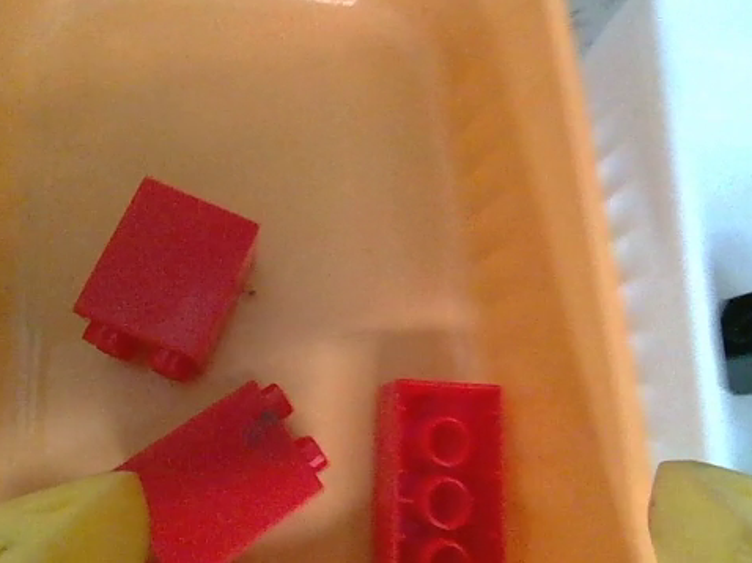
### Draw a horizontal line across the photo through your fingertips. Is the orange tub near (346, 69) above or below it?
Above

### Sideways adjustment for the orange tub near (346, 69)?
Left by 1.6 cm

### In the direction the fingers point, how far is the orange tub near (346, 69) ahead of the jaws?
Around 15.4 cm

